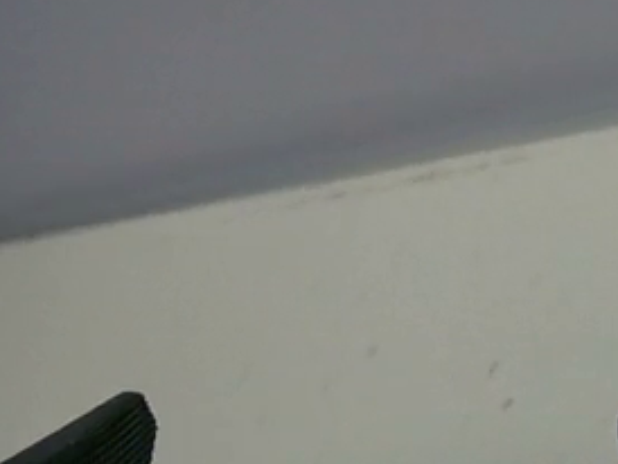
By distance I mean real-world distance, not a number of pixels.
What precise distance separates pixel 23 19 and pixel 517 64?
14.65 inches

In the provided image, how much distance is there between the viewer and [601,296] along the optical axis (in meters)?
0.52

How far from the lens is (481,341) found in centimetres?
53.9

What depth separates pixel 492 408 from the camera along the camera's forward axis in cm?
51.1

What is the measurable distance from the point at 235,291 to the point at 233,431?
114 mm

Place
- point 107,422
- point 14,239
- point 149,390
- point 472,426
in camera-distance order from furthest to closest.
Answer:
1. point 14,239
2. point 149,390
3. point 472,426
4. point 107,422

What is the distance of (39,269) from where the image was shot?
79.0 centimetres

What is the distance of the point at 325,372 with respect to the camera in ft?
1.91

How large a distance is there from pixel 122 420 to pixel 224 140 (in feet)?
2.14

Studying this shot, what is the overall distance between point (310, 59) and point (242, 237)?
144 mm

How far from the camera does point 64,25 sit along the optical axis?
69.7 cm

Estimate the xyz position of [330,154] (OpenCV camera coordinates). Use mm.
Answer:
(18, -60, 702)

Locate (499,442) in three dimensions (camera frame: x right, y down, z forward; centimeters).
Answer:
(10.9, 12.1, 49.6)

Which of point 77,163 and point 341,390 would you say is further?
point 77,163

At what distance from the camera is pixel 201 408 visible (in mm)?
618

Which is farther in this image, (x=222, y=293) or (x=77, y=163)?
(x=77, y=163)

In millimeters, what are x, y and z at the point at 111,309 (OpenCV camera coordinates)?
(-155, 62, 717)

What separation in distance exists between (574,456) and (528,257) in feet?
0.45

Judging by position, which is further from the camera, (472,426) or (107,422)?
(472,426)

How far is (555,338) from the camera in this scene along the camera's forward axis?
0.52 m

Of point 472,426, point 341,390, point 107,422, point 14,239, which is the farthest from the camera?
point 14,239

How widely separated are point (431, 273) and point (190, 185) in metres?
0.27

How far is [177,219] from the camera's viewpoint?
0.74 meters
